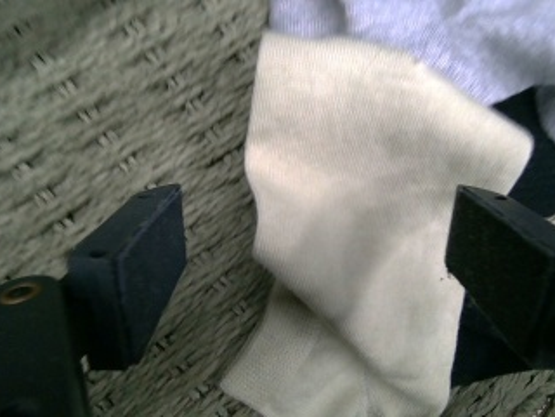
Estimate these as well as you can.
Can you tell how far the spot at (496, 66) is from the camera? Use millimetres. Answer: approx. 114 millimetres
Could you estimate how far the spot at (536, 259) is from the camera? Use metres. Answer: approx. 0.068 metres
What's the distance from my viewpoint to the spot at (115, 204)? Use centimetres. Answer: approx. 12.4 centimetres
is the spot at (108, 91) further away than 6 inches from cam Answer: no
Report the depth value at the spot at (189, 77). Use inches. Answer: approx. 5.0 inches
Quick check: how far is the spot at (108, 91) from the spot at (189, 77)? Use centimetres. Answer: approx. 2.6 centimetres
